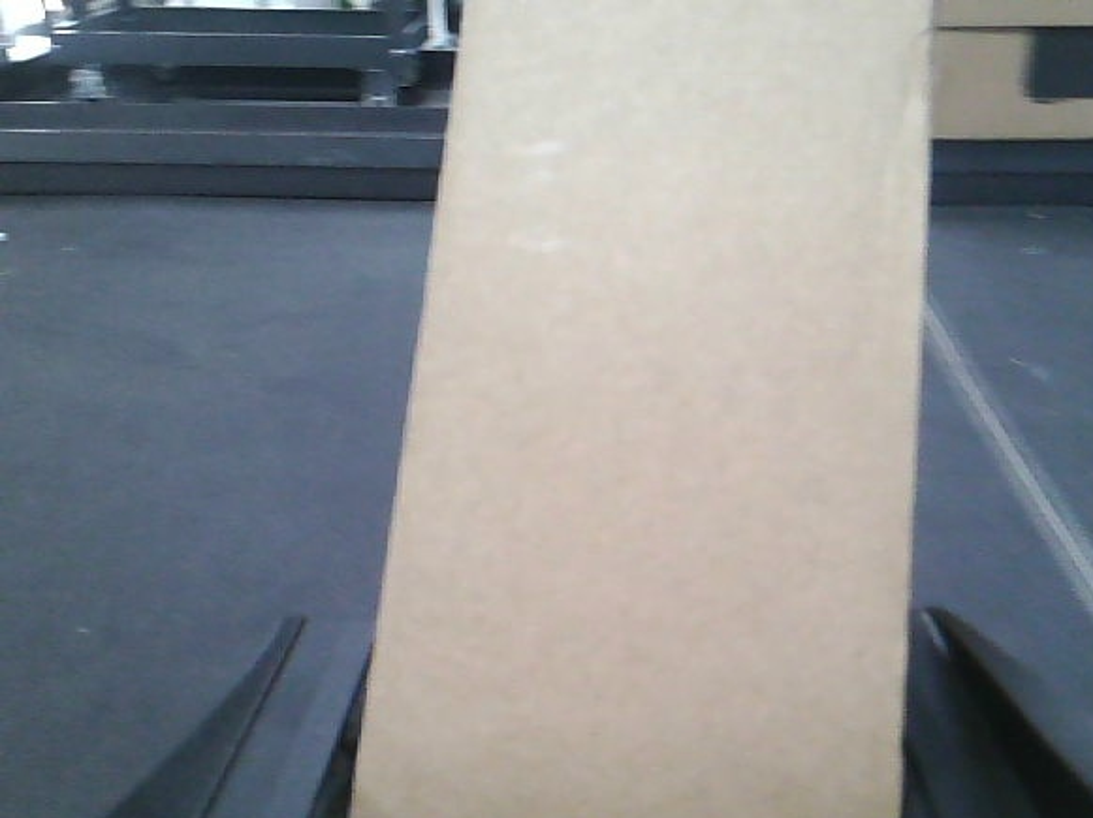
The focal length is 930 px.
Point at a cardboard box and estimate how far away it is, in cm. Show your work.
Pixel: (636, 672)
Edges: (406, 440), (914, 464)
Size in the image = sqrt((914 - 406)**2 + (464 - 440)**2) = 509 px
Physical size ~ 4.7 cm
Distance = focal length * physical size / size in the image = 930 * 4.7 / 509 = 8.6 cm
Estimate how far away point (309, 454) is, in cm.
68.1
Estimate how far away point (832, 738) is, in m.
0.08
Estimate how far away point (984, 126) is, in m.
1.10
